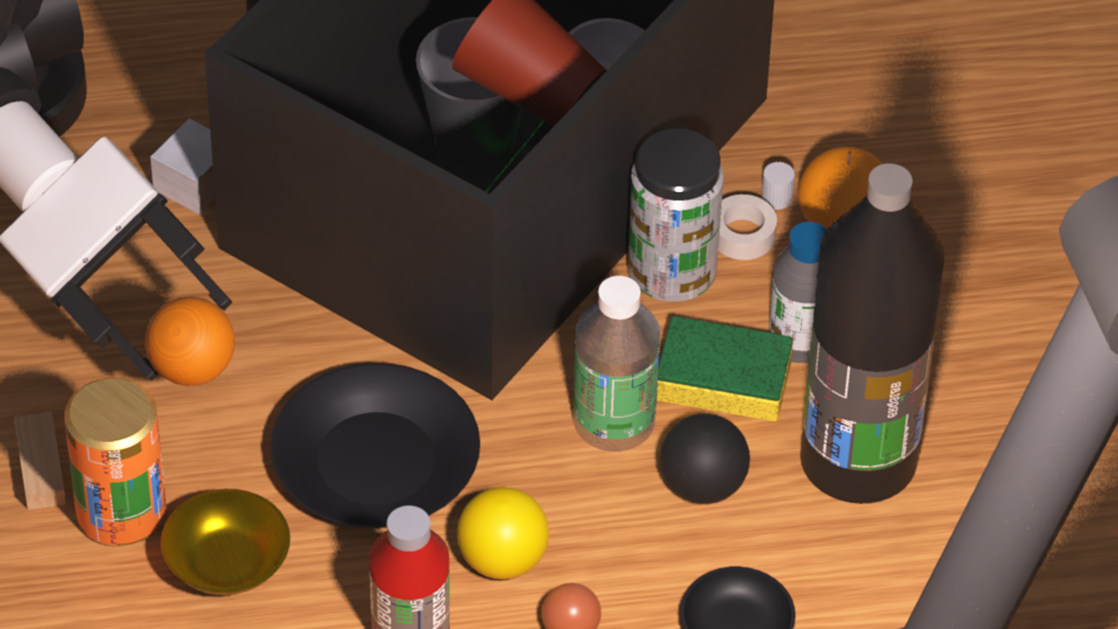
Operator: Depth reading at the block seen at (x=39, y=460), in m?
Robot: 3.07 metres.
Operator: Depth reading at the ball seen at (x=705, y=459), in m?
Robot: Its depth is about 3.03 metres.
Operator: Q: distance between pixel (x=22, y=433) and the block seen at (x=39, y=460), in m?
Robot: The distance is about 0.03 metres.
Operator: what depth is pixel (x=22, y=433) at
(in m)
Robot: Roughly 3.09 metres.
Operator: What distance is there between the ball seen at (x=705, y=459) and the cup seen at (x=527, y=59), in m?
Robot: Just about 0.35 metres.
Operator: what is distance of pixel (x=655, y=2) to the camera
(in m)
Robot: That's 3.33 metres.
